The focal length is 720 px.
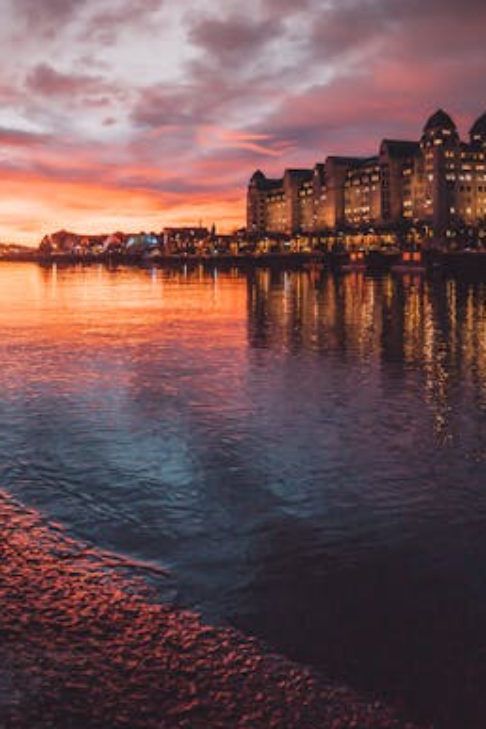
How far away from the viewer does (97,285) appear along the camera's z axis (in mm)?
78527

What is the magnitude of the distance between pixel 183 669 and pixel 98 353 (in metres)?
17.8

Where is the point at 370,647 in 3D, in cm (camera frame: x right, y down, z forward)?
(93, 209, 602)

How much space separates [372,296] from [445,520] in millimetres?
50700

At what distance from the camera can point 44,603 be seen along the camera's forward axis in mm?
6213

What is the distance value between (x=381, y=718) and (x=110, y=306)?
1618 inches

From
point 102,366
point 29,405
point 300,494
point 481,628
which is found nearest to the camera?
point 481,628

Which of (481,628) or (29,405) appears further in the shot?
(29,405)

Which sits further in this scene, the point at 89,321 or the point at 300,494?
the point at 89,321

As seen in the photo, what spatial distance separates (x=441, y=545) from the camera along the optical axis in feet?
27.1

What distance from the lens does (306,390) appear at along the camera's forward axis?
16817 millimetres

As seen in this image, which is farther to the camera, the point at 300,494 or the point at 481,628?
the point at 300,494

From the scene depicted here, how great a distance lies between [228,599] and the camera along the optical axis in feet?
22.2

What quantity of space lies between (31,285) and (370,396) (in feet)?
218

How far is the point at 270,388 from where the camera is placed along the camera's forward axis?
17045mm

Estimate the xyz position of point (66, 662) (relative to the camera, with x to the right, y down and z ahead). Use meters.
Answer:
(-1.22, 2.00, 5.26)

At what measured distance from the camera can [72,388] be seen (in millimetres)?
16587

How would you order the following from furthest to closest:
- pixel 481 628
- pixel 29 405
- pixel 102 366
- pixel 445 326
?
pixel 445 326
pixel 102 366
pixel 29 405
pixel 481 628

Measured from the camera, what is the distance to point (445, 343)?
85.5ft

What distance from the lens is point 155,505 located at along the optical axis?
30.5 ft

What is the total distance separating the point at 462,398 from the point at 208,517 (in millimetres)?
8871

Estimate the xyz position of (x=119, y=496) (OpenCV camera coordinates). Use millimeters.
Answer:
(-1608, 1654, 9567)

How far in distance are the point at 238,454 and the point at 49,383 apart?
7181 millimetres
